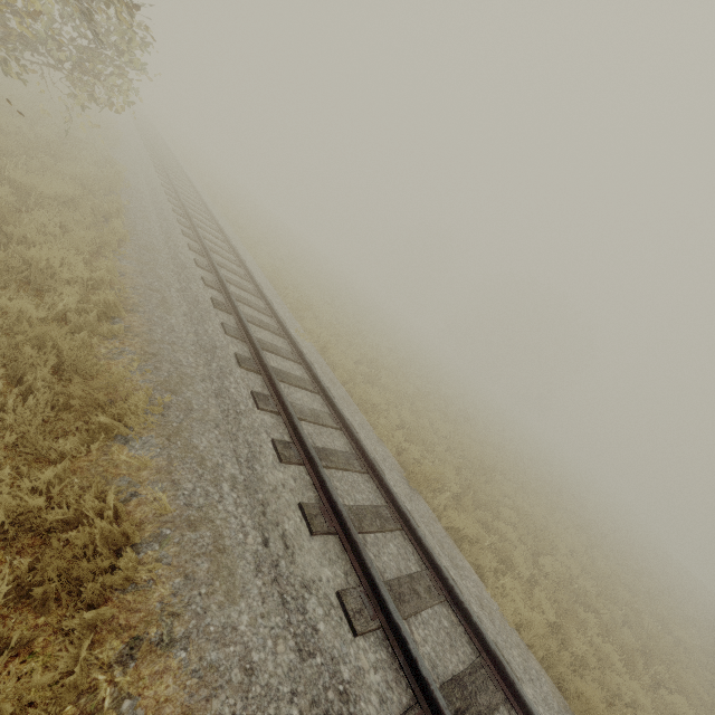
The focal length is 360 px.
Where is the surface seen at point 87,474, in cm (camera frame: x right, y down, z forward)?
(-273, 118, 361)

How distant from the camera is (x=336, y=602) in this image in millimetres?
3650

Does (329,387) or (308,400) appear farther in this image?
(329,387)

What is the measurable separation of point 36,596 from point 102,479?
1318mm

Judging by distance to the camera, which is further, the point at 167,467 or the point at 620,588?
the point at 620,588

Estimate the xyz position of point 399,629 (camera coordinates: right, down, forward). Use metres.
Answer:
(0.43, 2.77, 3.64)

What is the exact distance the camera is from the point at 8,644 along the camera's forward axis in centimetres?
231

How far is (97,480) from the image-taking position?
3.24 m

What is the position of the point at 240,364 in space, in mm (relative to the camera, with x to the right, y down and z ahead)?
(-2064, 128, 6320)

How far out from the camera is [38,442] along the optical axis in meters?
3.33

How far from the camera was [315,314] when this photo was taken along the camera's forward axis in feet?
51.6

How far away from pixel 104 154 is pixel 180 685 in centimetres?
1727

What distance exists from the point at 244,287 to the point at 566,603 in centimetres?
1132

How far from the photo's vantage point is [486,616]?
555 cm

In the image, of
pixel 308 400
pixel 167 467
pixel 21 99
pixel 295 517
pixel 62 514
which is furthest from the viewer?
pixel 21 99

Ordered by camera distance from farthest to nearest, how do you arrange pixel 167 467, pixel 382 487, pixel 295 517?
pixel 382 487
pixel 295 517
pixel 167 467

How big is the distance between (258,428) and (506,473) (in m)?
14.2

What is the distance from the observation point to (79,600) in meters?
2.65

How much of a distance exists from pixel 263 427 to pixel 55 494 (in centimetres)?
253

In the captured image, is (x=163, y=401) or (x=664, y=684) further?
(x=664, y=684)
